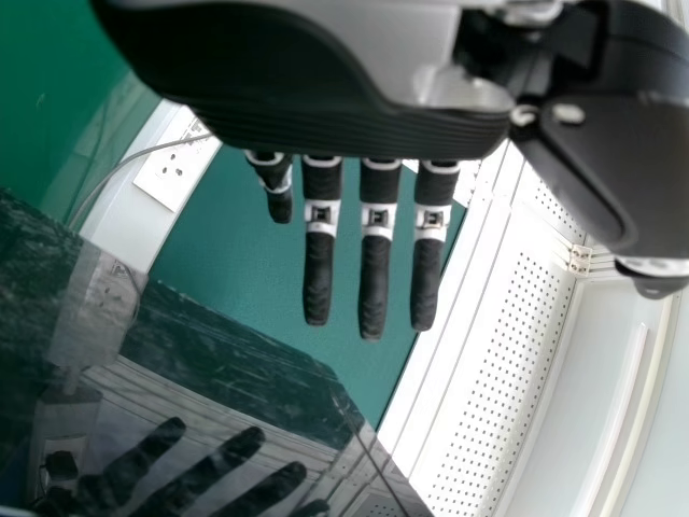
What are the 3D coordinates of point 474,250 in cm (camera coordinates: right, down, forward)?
(18.9, 0.4, 64.0)

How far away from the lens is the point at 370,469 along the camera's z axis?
148 mm

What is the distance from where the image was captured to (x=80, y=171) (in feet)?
1.188

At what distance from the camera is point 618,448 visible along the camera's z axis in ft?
1.443

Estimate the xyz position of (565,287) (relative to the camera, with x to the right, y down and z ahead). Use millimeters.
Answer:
(357, 66, 653)

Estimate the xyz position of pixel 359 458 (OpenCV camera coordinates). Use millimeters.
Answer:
(3, 82, 153)

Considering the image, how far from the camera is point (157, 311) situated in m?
0.180

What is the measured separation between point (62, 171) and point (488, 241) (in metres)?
0.576

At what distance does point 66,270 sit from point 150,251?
1.203 feet

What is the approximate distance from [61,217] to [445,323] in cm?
51.9

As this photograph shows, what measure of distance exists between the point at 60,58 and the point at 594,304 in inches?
28.95

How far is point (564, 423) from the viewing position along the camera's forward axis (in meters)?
0.550

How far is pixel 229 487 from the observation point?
97 mm

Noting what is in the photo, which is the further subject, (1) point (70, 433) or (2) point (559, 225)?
(2) point (559, 225)

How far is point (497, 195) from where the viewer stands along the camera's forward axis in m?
0.661

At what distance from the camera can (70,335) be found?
0.116m

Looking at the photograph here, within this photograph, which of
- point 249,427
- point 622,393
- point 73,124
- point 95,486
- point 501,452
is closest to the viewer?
point 95,486

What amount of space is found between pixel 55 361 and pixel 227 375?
2.90 inches

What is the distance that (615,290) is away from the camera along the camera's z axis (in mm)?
580

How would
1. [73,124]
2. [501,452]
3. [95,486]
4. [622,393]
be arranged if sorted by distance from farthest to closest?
1. [501,452]
2. [622,393]
3. [73,124]
4. [95,486]

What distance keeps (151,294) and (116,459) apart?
0.123 meters

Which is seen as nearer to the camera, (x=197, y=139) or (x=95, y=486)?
(x=95, y=486)

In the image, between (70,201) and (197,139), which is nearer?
(70,201)
